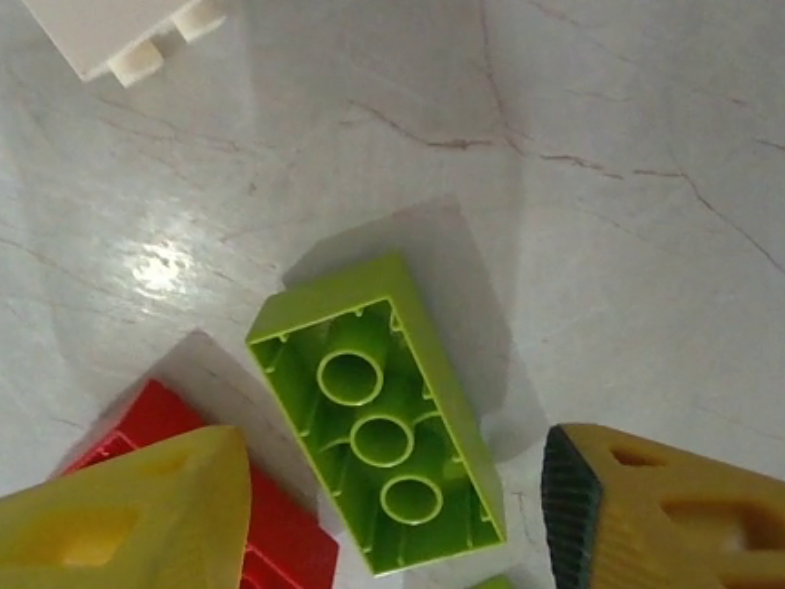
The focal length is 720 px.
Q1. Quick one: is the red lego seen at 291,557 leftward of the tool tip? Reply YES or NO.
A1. YES

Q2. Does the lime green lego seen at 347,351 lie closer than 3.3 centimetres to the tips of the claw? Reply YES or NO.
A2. NO

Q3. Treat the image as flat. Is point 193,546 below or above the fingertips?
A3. below

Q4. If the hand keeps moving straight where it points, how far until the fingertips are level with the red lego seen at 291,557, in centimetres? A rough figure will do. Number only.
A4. 4

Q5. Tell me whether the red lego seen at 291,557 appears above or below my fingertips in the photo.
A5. below

